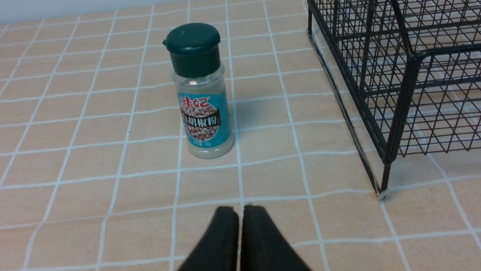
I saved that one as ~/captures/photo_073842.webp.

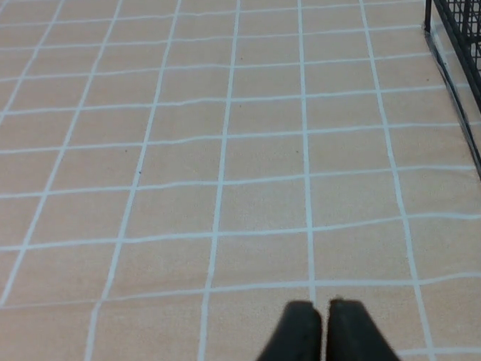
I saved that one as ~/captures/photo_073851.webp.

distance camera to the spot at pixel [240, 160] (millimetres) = 370
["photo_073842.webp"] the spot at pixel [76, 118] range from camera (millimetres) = 382
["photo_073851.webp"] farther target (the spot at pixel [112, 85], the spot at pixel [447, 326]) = spot at pixel [112, 85]
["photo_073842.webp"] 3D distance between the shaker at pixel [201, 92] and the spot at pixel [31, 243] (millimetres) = 158
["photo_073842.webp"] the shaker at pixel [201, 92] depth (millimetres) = 283
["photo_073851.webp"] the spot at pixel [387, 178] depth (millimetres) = 343
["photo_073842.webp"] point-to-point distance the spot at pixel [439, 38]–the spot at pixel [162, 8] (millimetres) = 334
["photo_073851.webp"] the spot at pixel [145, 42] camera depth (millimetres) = 486
